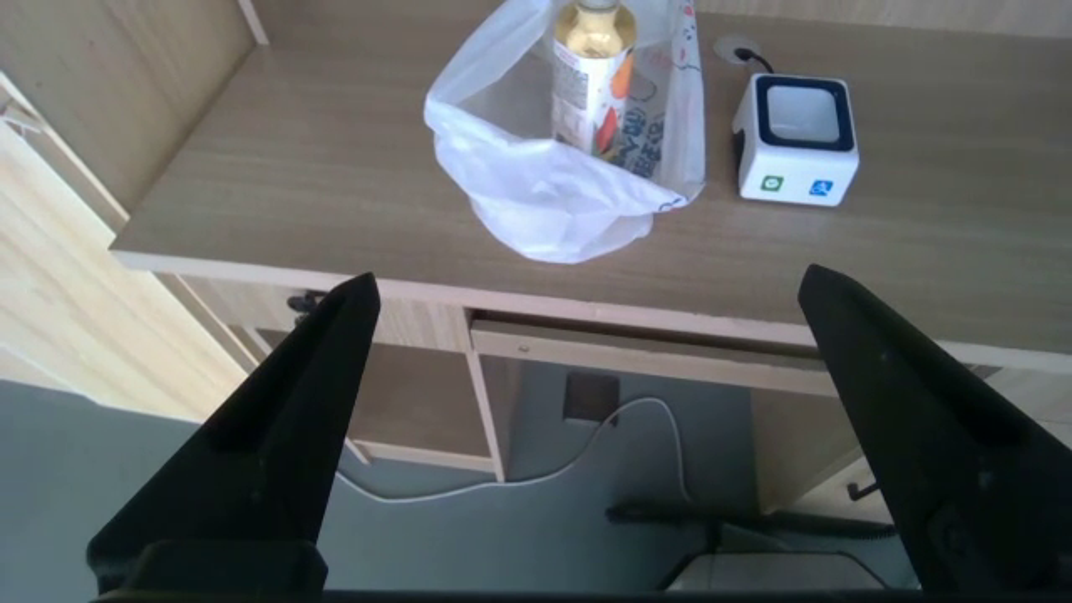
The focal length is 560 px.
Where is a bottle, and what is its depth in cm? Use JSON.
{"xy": [597, 24], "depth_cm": 43.8}
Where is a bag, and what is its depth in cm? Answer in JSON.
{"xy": [566, 206], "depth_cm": 42.1}
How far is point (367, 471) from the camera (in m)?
1.10
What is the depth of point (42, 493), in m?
1.09
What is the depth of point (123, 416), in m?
1.18
